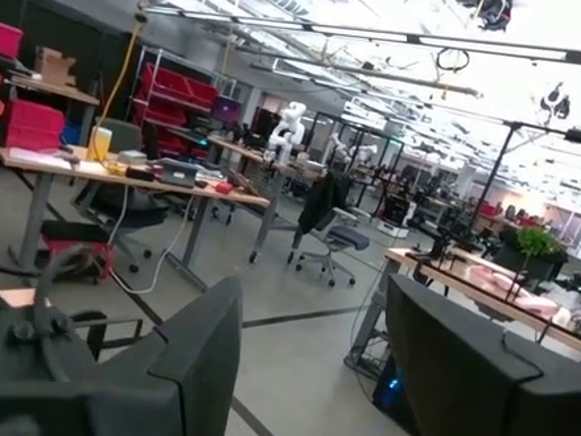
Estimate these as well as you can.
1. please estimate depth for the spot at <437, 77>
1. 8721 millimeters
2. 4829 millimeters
2. 4829 millimeters
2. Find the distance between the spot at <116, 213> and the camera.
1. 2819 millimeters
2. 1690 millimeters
1. 2819 millimeters
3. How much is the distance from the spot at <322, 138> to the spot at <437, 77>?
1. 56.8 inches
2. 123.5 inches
1. 56.8 inches
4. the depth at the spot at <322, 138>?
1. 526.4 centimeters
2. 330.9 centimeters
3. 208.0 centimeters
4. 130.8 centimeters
1. 526.4 centimeters
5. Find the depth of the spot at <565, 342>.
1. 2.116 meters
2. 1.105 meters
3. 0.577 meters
1. 2.116 meters
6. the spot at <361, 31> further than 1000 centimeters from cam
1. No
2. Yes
1. No
